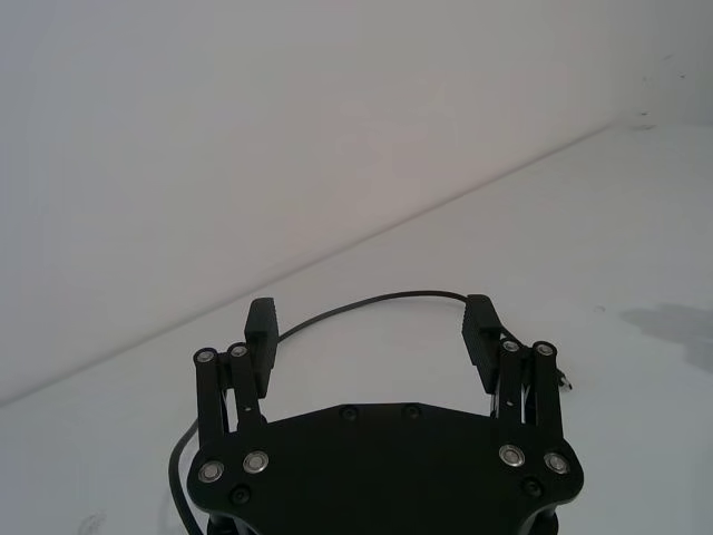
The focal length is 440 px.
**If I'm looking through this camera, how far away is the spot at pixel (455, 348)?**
0.334m

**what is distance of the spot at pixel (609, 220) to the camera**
0.451m

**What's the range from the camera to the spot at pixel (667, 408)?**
0.254m

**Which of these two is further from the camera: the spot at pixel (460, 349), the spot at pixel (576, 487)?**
the spot at pixel (460, 349)

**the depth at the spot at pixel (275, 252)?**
0.487m

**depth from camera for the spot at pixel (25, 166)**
0.334m

